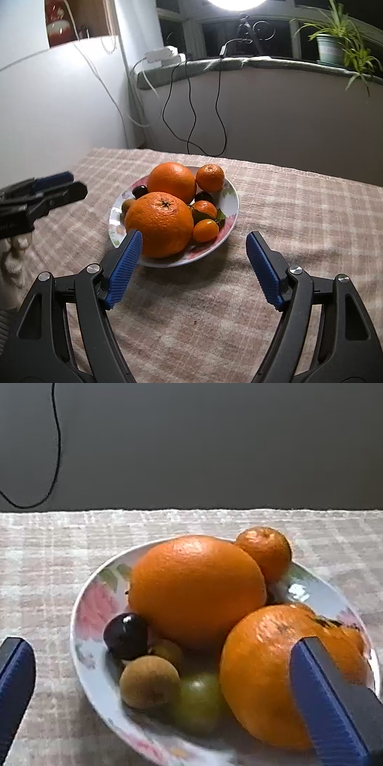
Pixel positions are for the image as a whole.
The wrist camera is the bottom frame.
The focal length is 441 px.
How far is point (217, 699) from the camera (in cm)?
20.1
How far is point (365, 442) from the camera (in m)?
0.770
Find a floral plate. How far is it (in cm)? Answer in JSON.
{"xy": [93, 603], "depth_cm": 24.4}
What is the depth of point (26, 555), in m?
0.312
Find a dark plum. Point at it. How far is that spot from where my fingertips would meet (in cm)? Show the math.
Where the fingertips would meet: at (162, 642), depth: about 13.1 cm
Dark plum: at (126, 634), depth: about 21.8 cm
Ahead = object depth - fingertip depth = 21.8 - 13.1 = 8.7 cm
Right of the fingertips: about -1.8 cm
Down from the fingertips: about 1.9 cm
Total distance = sqrt(ahead^2 + right^2 + down^2) = sqrt(8.7^2 + (-1.8)^2 + 1.9^2) = 9.1 cm
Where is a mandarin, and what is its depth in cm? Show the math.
Pixel: (264, 551)
Edges: (250, 527), (286, 573)
Apparent span = sqrt((286 - 250)^2 + (573 - 527)^2) = 58 px
Real span: about 3.7 cm
Distance from the camera = focal length * real span / apparent span = 441 * 3.7 / 58 = 28.1 cm
